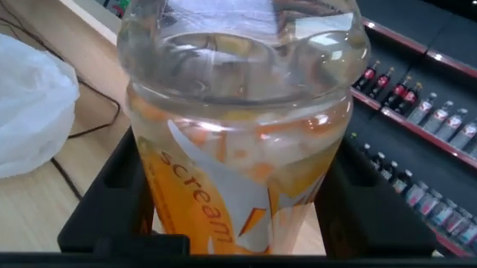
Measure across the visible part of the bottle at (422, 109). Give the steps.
Real size ≈ 18.6 cm
Edge pixels: (412, 121), (435, 94)
Size in the image = √((435 − 412)² + (121 − 94)²) = 35 px
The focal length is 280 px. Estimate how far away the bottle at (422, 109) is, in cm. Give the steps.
Distance from the camera = focal length × real size / size in the image = 280 × 18.6 / 35 = 148.8 cm
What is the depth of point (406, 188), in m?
1.533
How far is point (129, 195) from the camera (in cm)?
7.8
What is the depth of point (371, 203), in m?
0.073
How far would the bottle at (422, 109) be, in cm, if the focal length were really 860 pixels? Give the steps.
Distance from the camera = focal length × real size / size in the image = 860 × 18.6 / 35 = 457.0 cm
